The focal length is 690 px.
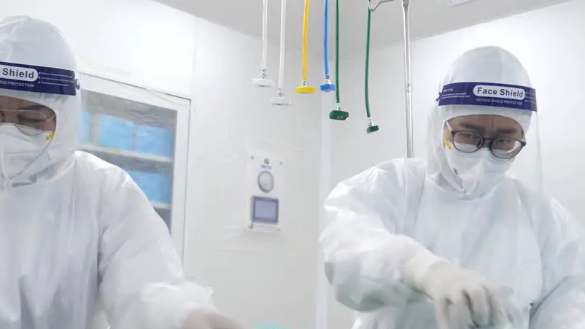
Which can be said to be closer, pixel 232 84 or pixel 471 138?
pixel 471 138

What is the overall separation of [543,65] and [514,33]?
0.19 m

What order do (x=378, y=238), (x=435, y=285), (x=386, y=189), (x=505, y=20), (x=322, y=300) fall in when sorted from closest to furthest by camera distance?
(x=435, y=285)
(x=378, y=238)
(x=386, y=189)
(x=505, y=20)
(x=322, y=300)

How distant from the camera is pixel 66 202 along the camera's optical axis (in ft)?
4.27

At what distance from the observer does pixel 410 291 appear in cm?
115

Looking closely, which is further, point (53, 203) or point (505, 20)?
point (505, 20)

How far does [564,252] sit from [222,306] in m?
1.76

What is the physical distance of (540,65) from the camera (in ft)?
8.96

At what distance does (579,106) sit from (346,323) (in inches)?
54.8

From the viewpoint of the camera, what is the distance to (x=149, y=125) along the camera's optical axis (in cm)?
274

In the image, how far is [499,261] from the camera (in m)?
1.41

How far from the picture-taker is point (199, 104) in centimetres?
295

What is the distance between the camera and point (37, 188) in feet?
4.27

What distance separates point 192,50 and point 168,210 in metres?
0.69

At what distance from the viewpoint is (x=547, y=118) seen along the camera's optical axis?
8.86 feet

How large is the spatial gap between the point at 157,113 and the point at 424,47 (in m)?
1.21

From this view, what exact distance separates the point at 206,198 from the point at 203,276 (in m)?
0.32

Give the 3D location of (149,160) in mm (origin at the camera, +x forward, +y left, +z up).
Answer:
(2731, 561, 14)

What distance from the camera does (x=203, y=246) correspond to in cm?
287

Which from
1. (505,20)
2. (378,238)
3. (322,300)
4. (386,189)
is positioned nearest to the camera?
(378,238)

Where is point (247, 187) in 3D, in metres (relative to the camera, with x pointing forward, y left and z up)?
(3.07, 0.20, -0.10)

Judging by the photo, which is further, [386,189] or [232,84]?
[232,84]

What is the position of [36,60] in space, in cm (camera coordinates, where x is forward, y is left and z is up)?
(128, 47, 19)
